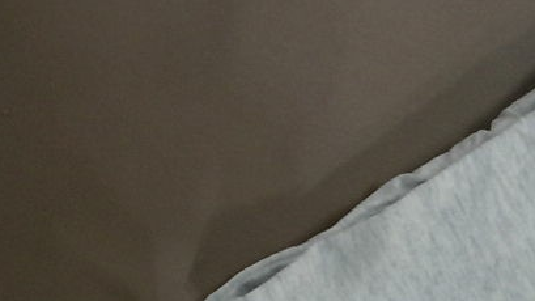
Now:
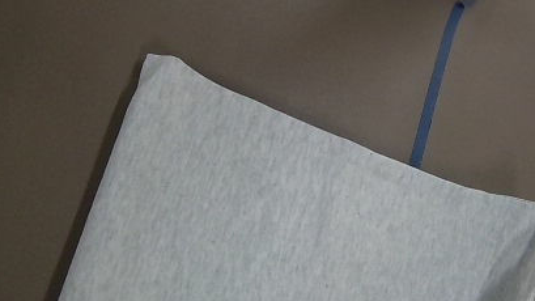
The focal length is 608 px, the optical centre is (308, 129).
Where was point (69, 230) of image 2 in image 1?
out of view
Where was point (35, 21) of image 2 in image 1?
out of view
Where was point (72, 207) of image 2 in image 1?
out of view
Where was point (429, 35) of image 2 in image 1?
out of view
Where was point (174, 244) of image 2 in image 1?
out of view
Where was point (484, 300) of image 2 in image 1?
out of view
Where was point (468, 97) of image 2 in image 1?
out of view
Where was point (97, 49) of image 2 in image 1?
out of view
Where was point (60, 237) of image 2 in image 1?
out of view
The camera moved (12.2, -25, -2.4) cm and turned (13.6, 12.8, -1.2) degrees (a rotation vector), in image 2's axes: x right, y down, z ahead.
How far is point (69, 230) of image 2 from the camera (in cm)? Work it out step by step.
In image 1: out of view, so can't triangulate
Depth ≈ 29.1 cm
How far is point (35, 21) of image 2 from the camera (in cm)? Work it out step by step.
In image 1: out of view, so can't triangulate
Depth ≈ 29.9 cm
